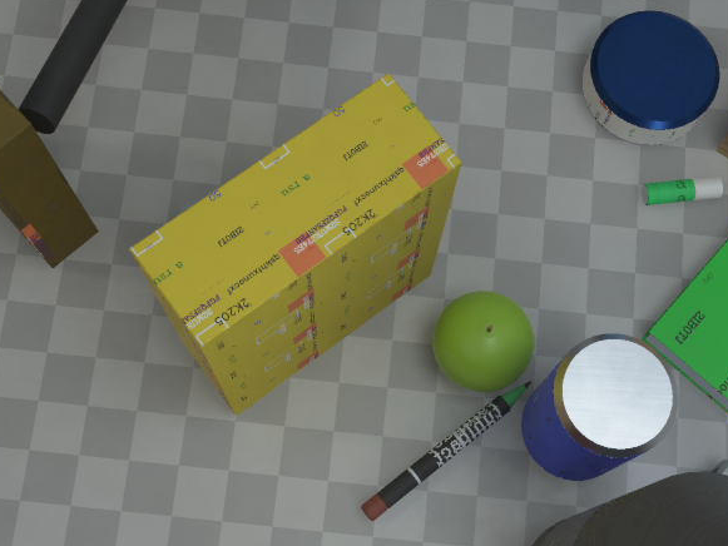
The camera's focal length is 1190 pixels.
the point at <683, 25> distance from lens	30.6 inches.
estimated depth of the battery at <682, 190>	30.3 inches.
depth of the point at <161, 28>	31.8 inches.
the point at <623, 485> distance from lens	28.8 inches.
the can at <650, 78> range from camera	30.2 inches.
farther one between the point at <246, 505> and the point at <647, 517>	The point at <246, 505>.
Distance (the can at <650, 78>, the battery at <682, 190>)	3.0 inches.
